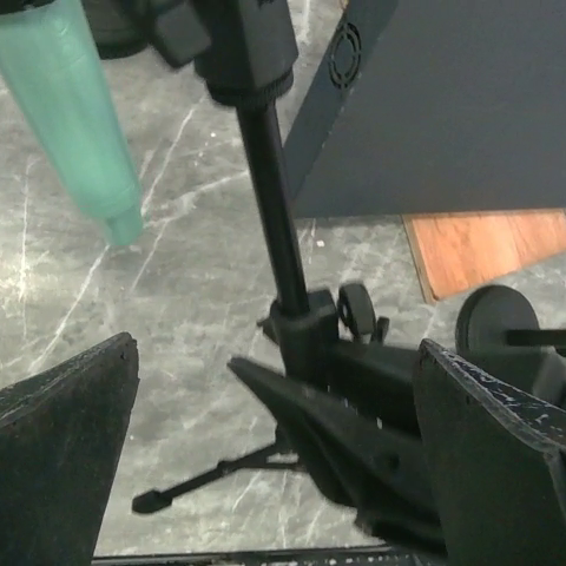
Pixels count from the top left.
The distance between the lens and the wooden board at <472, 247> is 0.511 meters.
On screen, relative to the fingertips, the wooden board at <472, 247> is higher.
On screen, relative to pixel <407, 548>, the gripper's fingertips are higher.
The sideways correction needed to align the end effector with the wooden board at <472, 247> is 0.181 meters to the right.
